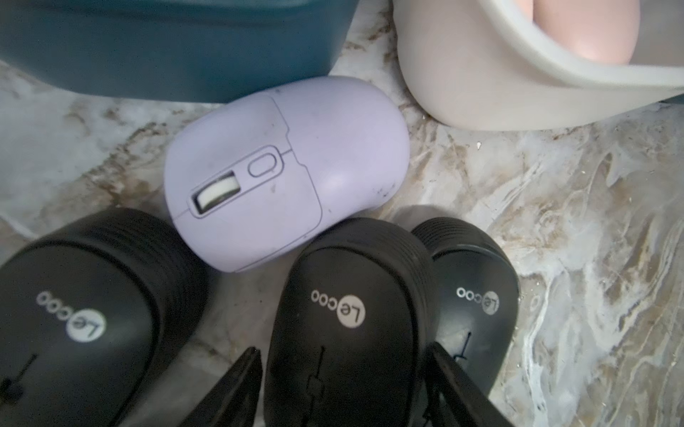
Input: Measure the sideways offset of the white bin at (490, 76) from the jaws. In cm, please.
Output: 5.4 centimetres right
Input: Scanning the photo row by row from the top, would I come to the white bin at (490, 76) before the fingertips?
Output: yes
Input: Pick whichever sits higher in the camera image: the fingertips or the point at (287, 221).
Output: the point at (287, 221)
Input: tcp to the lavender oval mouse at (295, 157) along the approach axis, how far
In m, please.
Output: 0.021 metres
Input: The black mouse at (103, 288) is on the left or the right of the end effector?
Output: left
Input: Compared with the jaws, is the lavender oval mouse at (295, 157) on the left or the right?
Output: left
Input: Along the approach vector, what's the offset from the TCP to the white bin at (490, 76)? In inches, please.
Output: 1.4 inches
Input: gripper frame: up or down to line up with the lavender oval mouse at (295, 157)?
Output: up
